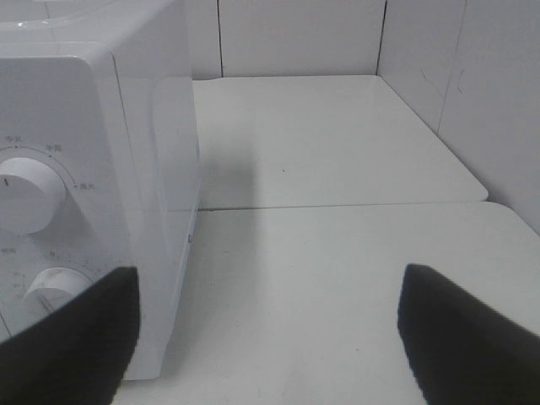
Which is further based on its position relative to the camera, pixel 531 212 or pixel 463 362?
pixel 531 212

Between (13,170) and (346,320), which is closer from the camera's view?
(13,170)

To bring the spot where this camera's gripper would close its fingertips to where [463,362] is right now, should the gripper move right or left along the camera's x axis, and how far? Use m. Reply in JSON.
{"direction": "right", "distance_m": 0.040}

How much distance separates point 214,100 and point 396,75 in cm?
39.4

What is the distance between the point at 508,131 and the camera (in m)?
0.538

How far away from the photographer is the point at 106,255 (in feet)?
0.833

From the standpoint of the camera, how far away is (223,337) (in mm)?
369

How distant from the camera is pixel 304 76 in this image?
105.3cm

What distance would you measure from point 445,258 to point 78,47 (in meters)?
0.410

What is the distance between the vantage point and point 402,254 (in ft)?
1.536

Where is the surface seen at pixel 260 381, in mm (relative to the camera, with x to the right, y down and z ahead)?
(-8, 153, 333)

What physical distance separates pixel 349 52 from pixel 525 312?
2.505ft

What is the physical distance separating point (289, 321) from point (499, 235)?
0.284m

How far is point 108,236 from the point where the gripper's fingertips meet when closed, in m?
0.158

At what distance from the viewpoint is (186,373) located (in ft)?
1.108

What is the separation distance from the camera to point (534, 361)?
0.237 ft

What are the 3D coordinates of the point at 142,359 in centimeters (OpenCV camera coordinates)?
(-9.1, 12.3, 30.2)

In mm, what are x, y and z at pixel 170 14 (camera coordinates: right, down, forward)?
(-87, -149, 368)

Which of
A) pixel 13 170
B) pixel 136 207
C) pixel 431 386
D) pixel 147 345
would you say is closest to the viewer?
pixel 431 386

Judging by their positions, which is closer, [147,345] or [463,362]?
[463,362]

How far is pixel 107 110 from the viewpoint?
0.217m

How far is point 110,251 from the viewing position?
253 millimetres

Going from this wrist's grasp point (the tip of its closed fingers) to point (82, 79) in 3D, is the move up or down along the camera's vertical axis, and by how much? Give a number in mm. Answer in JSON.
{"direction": "up", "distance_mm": 82}

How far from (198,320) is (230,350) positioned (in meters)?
0.045

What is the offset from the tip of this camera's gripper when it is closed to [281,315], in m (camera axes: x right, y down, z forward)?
(0.010, 0.089, 0.270)

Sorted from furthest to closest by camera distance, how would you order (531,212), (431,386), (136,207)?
(531,212) → (136,207) → (431,386)

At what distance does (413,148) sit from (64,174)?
59.3 centimetres
